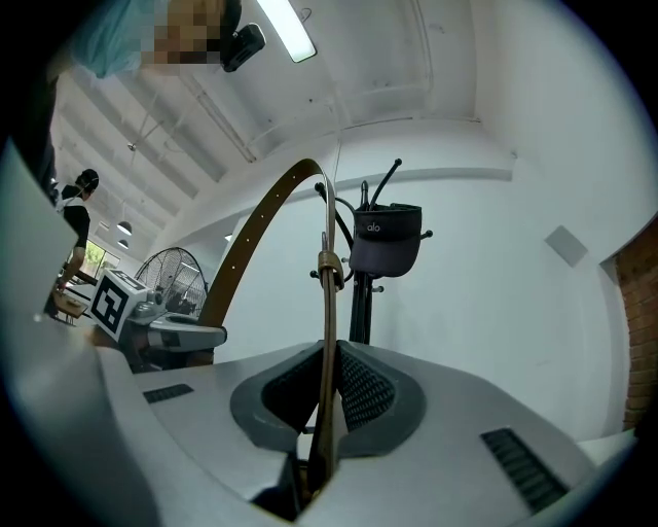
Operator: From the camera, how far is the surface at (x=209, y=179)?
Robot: 97.0 inches
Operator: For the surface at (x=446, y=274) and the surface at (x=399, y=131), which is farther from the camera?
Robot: the surface at (x=399, y=131)
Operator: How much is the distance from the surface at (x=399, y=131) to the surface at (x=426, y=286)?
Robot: 55.0 inches
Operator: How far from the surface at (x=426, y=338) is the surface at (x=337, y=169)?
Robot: 47.1 inches
